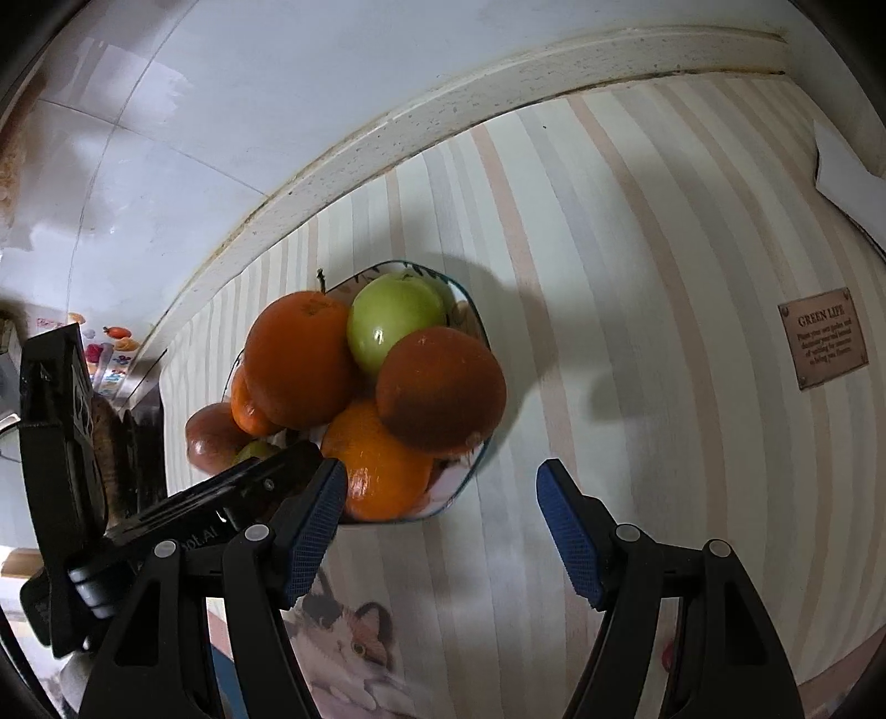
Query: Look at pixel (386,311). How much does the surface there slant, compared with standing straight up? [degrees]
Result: 75°
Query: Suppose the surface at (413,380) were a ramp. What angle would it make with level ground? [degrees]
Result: 4°
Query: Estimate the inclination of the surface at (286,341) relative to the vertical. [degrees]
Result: 64°
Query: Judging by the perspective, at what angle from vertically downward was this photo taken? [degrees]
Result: 30°
